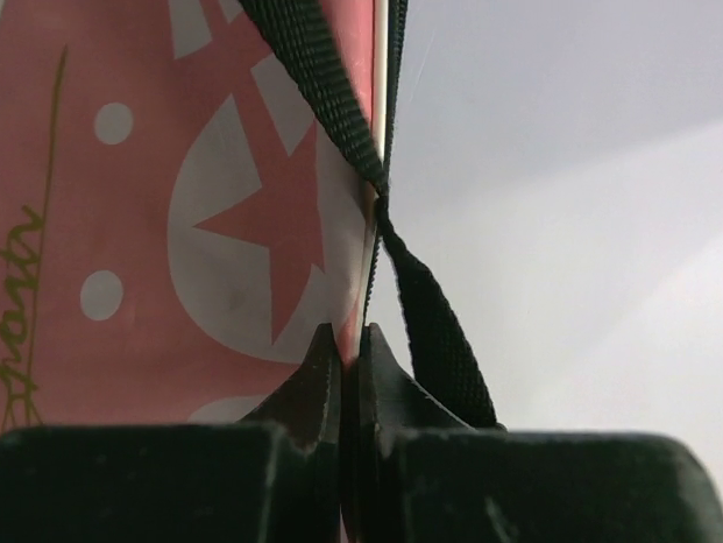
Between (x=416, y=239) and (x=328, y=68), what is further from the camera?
(x=416, y=239)

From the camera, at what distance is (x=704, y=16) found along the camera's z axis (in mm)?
669

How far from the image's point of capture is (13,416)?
0.201 m

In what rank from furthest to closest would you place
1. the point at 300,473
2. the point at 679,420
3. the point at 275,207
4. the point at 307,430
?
the point at 679,420 → the point at 275,207 → the point at 307,430 → the point at 300,473

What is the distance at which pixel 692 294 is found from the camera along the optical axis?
64.1 centimetres

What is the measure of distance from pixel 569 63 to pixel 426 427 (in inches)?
27.96

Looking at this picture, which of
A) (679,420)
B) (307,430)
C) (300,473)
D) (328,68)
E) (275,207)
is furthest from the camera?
(679,420)

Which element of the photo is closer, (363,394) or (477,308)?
(363,394)

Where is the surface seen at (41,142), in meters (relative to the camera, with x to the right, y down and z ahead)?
(-0.135, -0.054, 0.210)

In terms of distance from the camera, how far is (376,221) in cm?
13.5

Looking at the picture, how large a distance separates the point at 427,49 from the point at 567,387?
1.549 ft

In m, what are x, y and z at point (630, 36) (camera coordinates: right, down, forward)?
(0.357, -0.311, 0.667)

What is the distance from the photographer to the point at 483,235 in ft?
2.114

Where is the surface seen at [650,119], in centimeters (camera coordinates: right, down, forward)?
(37.8, -19.9, 65.8)

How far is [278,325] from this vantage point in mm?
180

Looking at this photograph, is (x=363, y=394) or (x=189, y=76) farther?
(x=189, y=76)

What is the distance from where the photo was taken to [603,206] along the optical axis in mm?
648

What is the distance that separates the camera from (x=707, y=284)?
64.3cm

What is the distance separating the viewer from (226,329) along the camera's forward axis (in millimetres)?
190

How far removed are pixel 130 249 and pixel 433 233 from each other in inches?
18.83

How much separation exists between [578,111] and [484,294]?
27.1 cm

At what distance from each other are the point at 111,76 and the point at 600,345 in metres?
0.612

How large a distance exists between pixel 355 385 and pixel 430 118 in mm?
608
